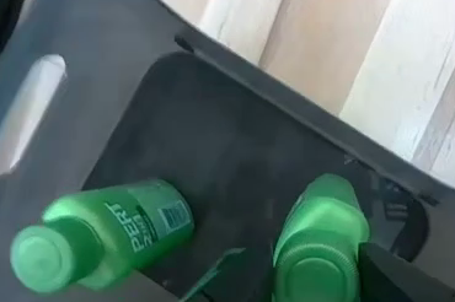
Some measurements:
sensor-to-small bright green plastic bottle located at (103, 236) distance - 13.9 cm
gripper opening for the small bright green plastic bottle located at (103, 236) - 3.6 cm
